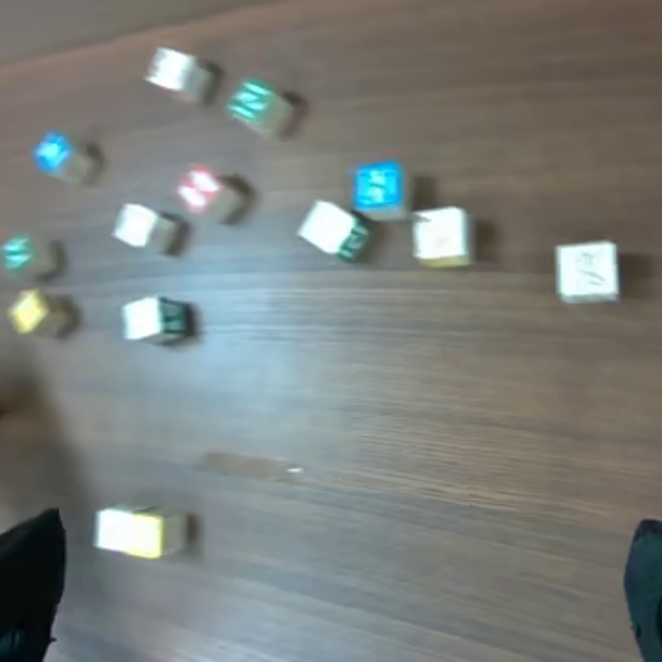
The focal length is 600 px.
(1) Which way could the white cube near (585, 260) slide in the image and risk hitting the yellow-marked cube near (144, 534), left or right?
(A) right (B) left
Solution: B
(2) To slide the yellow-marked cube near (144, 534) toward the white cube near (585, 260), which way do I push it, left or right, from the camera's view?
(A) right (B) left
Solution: A
